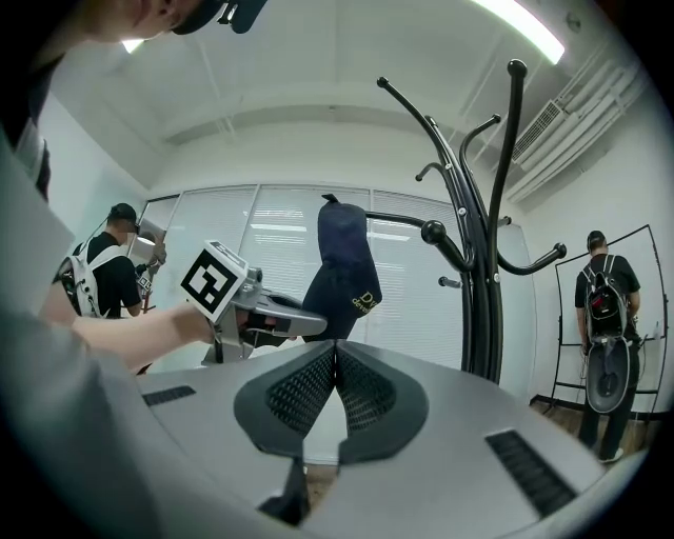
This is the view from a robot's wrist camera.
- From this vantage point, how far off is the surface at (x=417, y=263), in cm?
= 124.0
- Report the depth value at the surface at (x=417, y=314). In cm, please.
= 114.3
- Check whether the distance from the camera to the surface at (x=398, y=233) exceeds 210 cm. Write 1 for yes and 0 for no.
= 0
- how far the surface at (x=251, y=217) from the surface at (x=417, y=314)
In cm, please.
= 160.8
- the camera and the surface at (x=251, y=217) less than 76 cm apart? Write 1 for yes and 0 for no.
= 0
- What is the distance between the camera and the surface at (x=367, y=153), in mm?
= 1498
